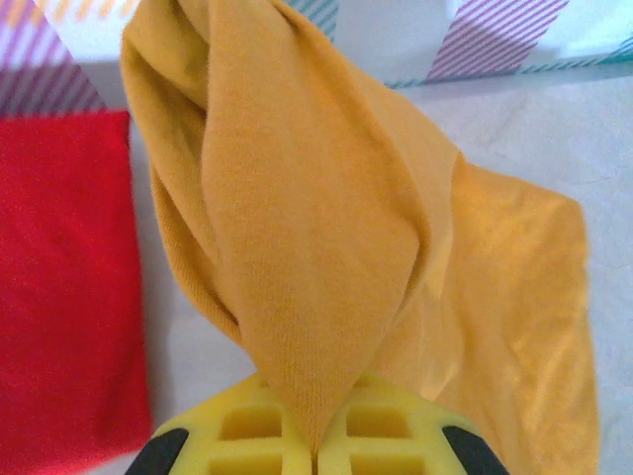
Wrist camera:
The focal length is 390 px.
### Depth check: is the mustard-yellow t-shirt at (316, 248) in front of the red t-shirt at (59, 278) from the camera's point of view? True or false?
True

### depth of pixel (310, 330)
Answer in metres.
0.070 metres or so.

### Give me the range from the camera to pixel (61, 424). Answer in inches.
Looks like 7.7 inches.

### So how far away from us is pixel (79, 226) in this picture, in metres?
Roughly 0.222 metres from the viewpoint.

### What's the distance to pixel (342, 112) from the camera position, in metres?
Around 0.092 metres.

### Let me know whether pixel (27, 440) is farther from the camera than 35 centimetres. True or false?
False

